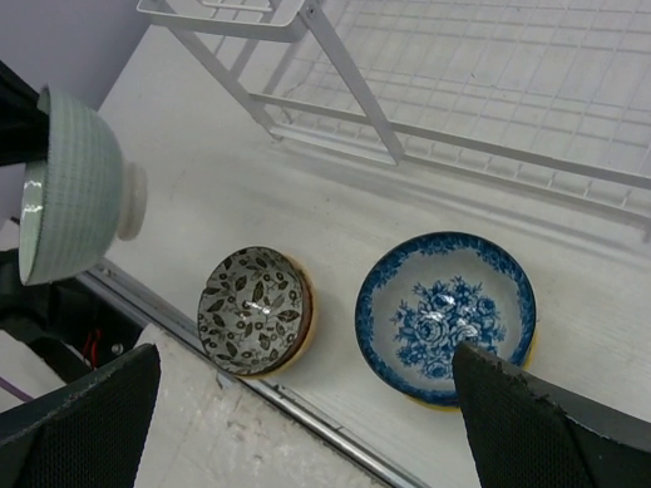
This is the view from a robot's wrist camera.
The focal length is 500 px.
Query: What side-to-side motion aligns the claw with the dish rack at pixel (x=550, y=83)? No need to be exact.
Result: 22 centimeters to the right, approximately.
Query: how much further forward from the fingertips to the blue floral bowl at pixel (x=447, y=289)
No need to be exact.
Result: 15 centimeters more.
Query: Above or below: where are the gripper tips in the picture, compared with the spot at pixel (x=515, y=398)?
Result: The gripper tips appear above the spot at pixel (x=515, y=398) in the picture.
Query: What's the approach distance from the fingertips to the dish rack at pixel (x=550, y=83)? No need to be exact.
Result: Roughly 34 centimeters.
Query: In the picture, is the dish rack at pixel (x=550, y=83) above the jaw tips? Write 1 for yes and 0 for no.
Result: 1.
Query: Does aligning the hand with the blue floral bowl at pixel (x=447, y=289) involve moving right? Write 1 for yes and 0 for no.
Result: 1
